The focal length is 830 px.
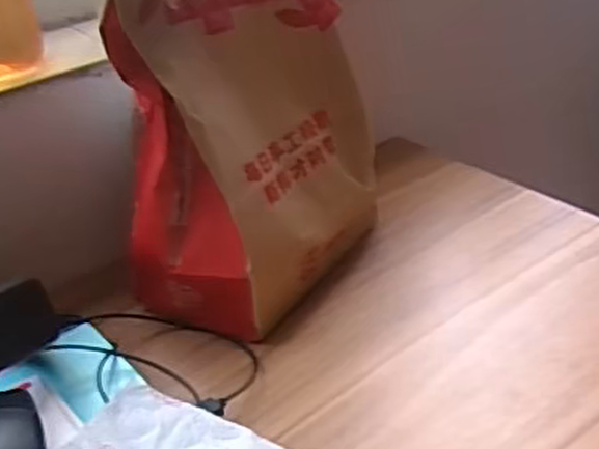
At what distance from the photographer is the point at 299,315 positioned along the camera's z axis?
1.948 feet

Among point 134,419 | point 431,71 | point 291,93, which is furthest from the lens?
point 431,71

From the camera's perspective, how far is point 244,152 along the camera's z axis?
0.555 metres

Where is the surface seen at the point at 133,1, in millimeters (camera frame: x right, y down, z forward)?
(-97, -131, 502)

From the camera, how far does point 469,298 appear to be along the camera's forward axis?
1.927ft

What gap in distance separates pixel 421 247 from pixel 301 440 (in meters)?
0.222

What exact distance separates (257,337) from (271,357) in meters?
0.019

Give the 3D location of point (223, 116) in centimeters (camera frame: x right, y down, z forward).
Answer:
(-4.9, -7.0, 54.9)

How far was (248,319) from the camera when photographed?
559mm

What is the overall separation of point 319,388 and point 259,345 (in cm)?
6.2

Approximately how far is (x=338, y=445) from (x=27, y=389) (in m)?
0.175

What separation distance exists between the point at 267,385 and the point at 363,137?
0.218 metres

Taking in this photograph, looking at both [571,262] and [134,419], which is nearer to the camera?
[134,419]

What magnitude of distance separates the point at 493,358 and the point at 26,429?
28.3 centimetres

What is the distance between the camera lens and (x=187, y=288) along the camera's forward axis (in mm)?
566

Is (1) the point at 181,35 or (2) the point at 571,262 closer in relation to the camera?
(1) the point at 181,35

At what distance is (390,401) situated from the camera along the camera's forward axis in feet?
1.656

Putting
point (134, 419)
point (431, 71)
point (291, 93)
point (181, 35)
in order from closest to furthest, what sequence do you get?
point (134, 419)
point (181, 35)
point (291, 93)
point (431, 71)

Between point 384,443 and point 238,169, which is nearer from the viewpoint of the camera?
point 384,443

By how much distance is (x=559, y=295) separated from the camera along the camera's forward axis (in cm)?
57.4

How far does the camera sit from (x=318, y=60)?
24.26 inches

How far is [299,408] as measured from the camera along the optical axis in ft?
1.664

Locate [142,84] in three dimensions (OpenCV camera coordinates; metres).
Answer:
(-0.098, -0.088, 0.535)
